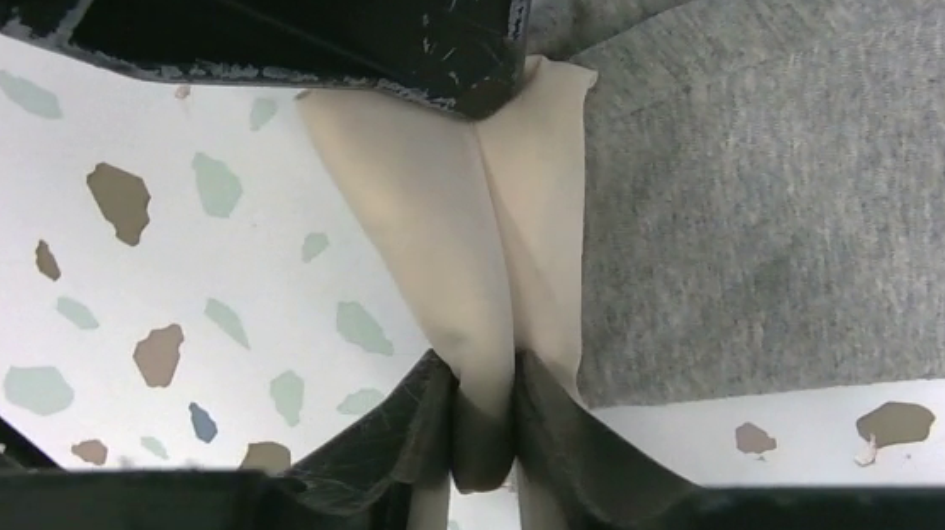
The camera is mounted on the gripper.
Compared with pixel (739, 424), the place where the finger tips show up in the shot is higher.
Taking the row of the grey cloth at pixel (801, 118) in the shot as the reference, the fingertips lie below it.
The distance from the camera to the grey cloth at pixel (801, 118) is 5.1in.
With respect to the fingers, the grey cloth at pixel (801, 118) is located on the right.
